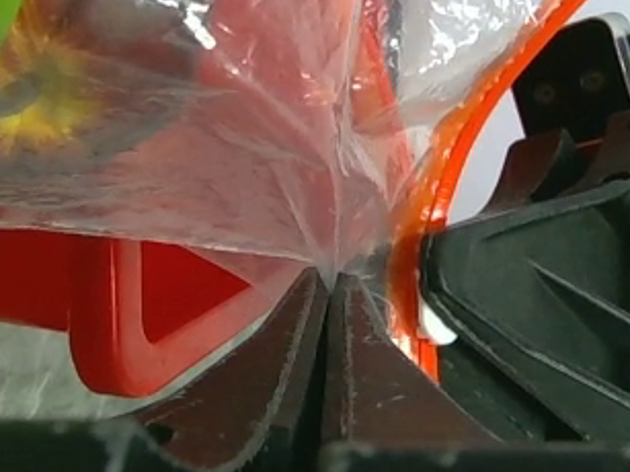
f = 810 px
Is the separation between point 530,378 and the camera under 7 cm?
no
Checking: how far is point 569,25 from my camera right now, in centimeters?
around 26.7 cm
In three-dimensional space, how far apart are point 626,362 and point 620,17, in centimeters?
around 13.7 cm
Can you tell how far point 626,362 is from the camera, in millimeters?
around 195 mm
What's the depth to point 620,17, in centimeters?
around 27.3 cm
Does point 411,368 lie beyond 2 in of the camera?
yes
